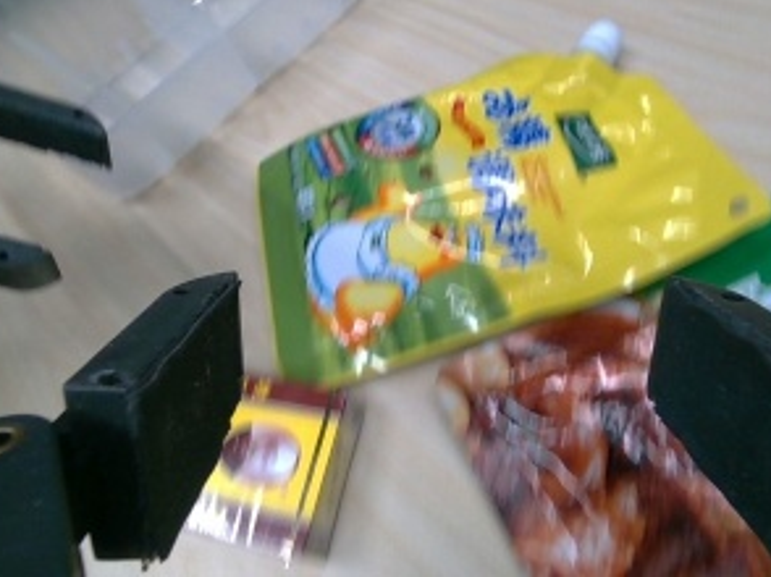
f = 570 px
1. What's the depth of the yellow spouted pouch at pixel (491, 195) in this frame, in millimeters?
249 mm
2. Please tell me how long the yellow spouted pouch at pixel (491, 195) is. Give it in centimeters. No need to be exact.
20 cm
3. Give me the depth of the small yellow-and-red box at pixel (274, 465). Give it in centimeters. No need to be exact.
21 cm
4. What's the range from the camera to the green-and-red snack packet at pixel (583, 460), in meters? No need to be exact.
0.19 m
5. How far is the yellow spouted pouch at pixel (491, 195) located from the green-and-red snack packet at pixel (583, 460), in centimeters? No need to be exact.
11 cm
